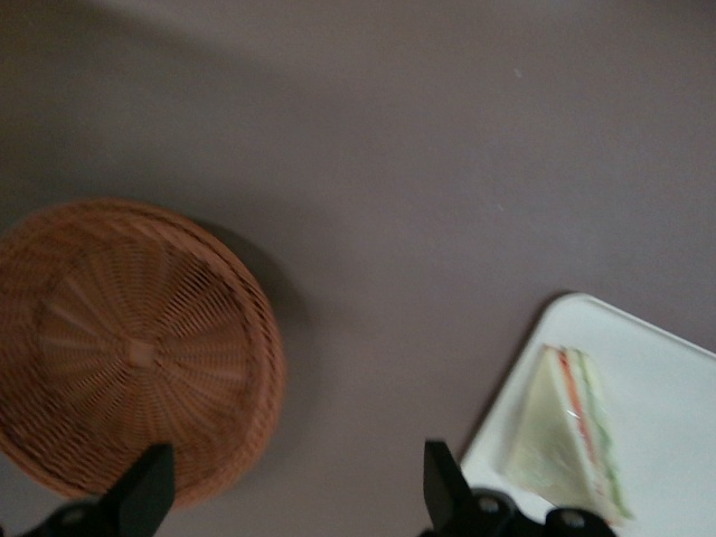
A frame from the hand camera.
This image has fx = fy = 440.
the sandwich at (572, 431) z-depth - 438 millimetres
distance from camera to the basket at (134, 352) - 430 millimetres
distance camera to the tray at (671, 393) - 431 millimetres
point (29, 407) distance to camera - 420 millimetres
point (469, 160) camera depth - 405 millimetres
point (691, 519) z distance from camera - 450 millimetres
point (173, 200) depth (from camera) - 416 millimetres
